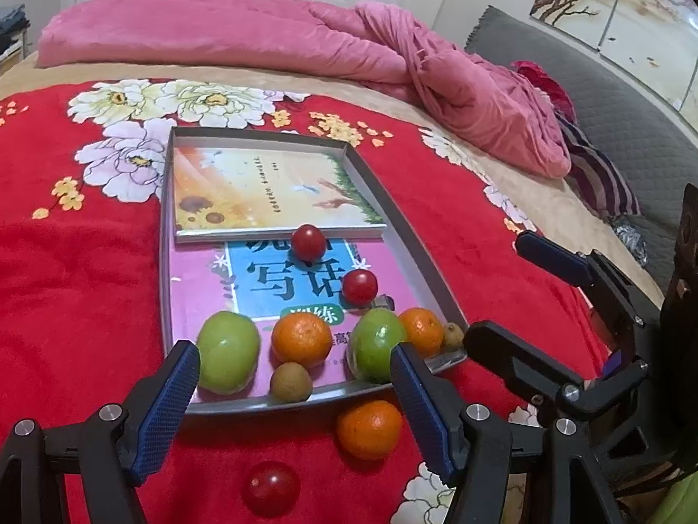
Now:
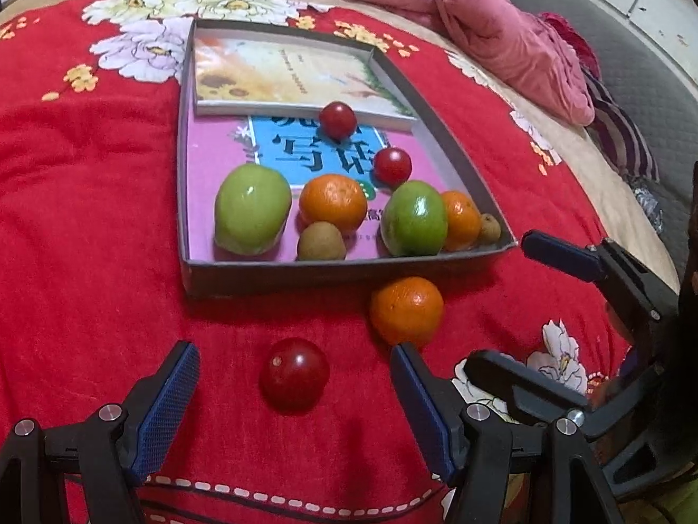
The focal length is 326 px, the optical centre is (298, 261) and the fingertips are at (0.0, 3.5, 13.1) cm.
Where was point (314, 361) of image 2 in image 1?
[287, 478]
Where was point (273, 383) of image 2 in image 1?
[253, 496]
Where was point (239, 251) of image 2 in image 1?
[218, 391]
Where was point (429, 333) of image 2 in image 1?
[388, 449]
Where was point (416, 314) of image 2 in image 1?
[374, 436]
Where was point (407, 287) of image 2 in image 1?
[367, 413]
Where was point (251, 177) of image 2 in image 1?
[225, 327]
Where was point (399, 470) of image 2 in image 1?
out of view
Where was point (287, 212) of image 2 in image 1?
[258, 355]
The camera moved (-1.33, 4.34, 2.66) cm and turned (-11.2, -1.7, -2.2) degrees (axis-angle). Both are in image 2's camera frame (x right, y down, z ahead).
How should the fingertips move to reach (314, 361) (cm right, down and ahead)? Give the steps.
Match in image 1: (287, 478)
Lens distortion: too large to triangulate
Depth by eye ~ 14.2 cm
Right of the camera = (x - centre x) * depth / focal length = (314 - 298) * 14.2 / 326 = 0.7 cm
Down from the camera = (y - centre y) * depth / focal length = (361 - 261) * 14.2 / 326 = 4.4 cm
From the fingertips = (right, down, depth) - fingertips = (0.7, 4.4, 14.2) - (0.0, 3.5, 13.1) = (0.7, 0.9, 1.1) cm
Between the fingers? maybe
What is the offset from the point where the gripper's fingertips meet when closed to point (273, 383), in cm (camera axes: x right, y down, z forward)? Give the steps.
Match in image 1: (253, 496)
Lens distortion: too large to triangulate
Depth by eye ~ 13.6 cm
Right of the camera ~ -1.1 cm
Down from the camera ~ 5.4 cm
From the fingertips = (right, down, depth) - fingertips = (-1.1, 5.4, 13.6) - (0.0, 3.5, 13.1) = (-1.1, 1.9, 0.5) cm
Between the fingers? no
